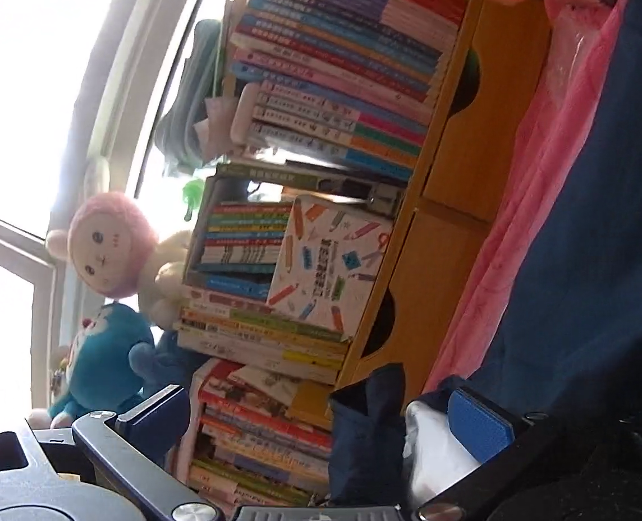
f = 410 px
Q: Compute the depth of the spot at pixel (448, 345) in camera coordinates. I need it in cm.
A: 34.4cm
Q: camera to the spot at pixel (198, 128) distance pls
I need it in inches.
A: 16.2in
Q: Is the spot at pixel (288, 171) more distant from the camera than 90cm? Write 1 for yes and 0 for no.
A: 0
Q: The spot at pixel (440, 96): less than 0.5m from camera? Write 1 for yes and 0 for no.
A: 1
